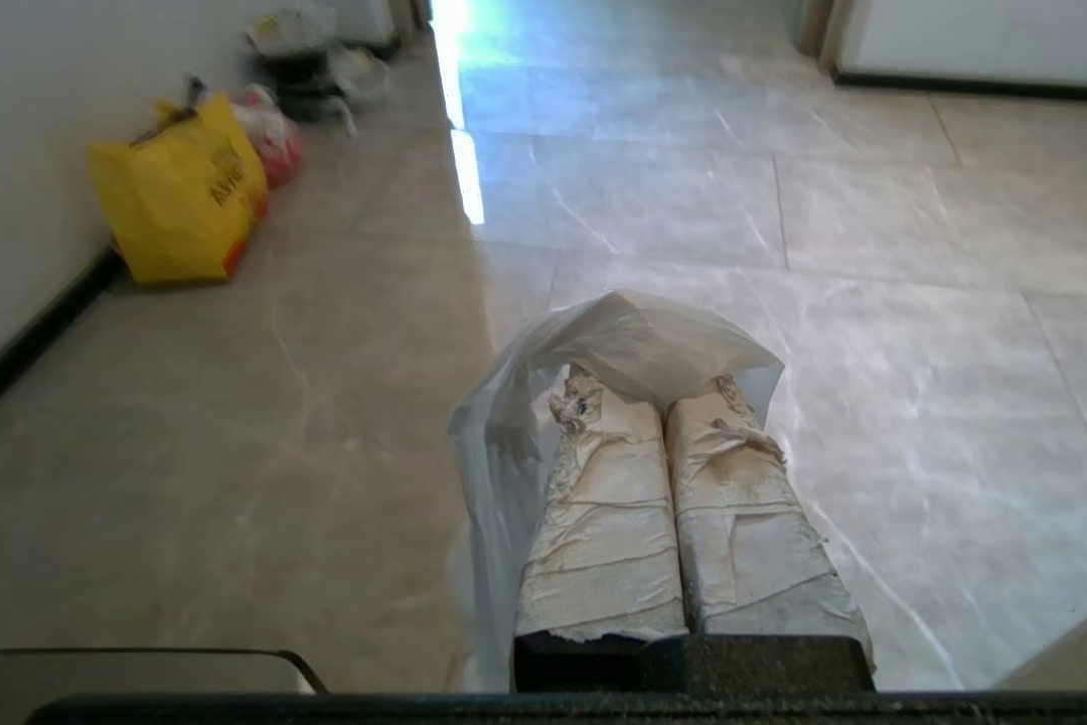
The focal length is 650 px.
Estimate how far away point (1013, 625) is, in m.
0.75
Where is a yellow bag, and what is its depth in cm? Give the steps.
Pixel: (177, 179)
Endpoints: (110, 225), (260, 164)
Size in pixels = sqrt((260 - 110)**2 + (225 - 164)**2) = 162 px
Physical size ~ 27.5 cm
Distance = focal length * physical size / size in pixels = 650 * 27.5 / 162 = 110.3 cm
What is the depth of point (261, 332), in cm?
106.4
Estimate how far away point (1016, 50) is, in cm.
157.2
